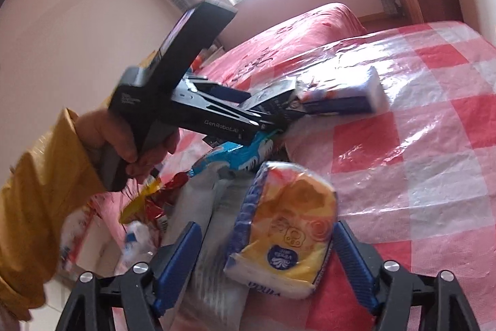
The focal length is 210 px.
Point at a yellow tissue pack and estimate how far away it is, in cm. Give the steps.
Location: (284, 234)
Edges: (238, 215), (330, 243)
Apparent size = √((330 - 238)² + (243 - 215)²) = 96 px
Actual size ≈ 5.7 cm
Distance from the camera = focal length · actual size / apparent size = 210 · 5.7 / 96 = 12.5 cm
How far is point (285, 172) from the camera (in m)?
0.127
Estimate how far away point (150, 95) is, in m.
0.130
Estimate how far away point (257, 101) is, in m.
0.214
